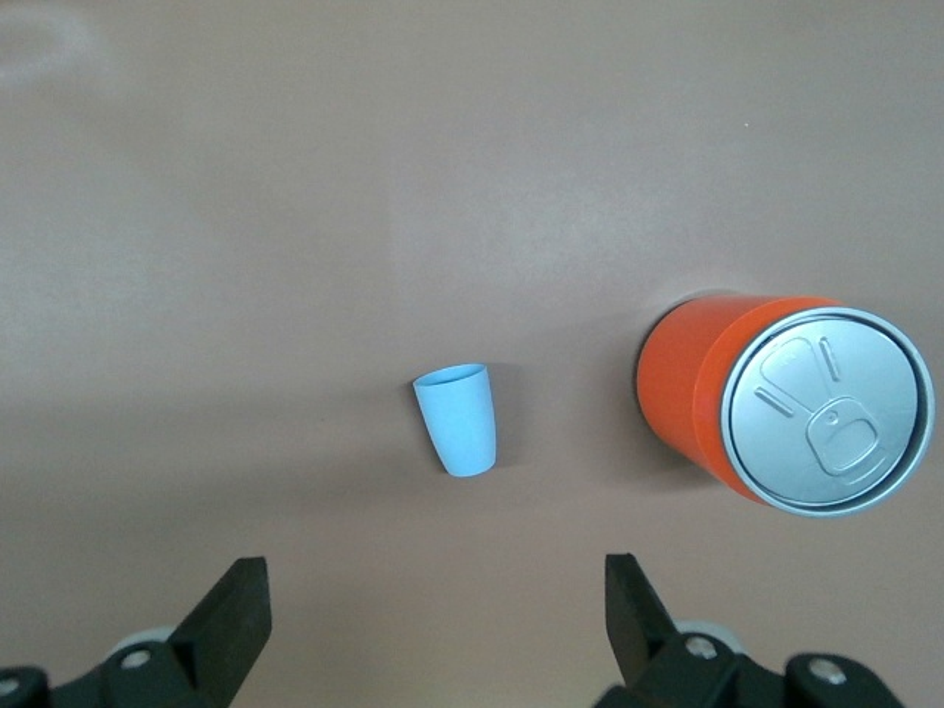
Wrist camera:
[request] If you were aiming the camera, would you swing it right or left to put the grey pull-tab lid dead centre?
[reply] right
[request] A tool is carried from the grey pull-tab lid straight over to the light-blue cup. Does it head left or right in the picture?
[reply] left
